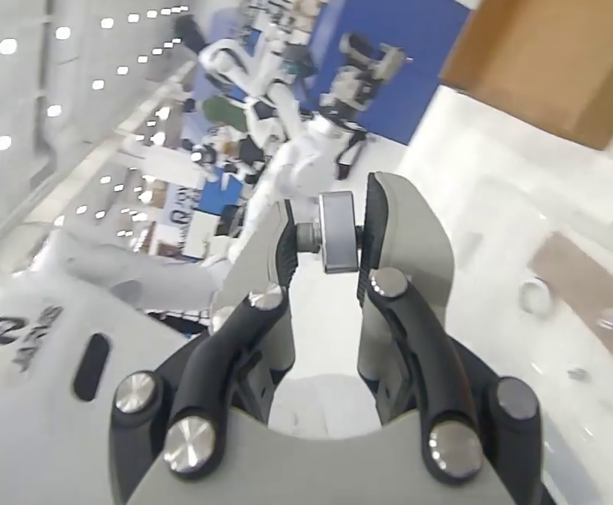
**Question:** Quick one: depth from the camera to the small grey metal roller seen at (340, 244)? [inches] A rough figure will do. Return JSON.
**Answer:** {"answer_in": 5}

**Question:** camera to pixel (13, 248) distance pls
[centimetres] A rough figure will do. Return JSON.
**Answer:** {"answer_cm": 473}

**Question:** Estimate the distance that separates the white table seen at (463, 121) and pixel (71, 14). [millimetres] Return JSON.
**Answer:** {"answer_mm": 5642}

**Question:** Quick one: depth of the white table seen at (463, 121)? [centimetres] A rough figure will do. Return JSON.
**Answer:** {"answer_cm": 62}

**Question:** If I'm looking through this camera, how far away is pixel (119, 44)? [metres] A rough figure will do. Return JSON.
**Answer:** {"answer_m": 5.28}

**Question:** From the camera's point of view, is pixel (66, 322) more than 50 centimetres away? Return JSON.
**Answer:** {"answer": false}

